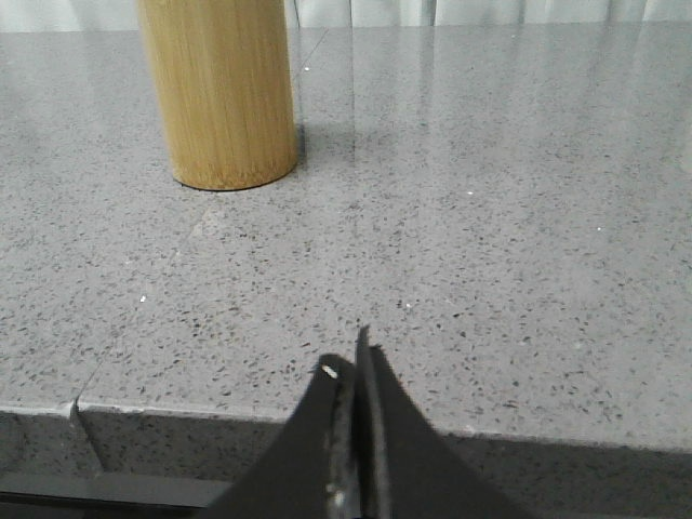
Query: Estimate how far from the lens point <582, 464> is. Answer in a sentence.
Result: That's 0.168 meters.
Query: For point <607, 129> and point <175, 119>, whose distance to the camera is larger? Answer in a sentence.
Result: That's point <607, 129>.
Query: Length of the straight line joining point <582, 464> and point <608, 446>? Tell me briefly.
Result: Close to 0.010 meters.
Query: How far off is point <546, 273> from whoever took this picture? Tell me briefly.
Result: 0.238 meters, roughly.
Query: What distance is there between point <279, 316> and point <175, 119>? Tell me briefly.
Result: About 0.146 meters apart.
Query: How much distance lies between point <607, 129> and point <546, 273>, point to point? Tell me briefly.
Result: approx 0.193 meters
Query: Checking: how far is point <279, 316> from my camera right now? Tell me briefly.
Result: Close to 0.220 meters.
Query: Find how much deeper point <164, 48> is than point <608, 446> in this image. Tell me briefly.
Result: by 0.114 meters
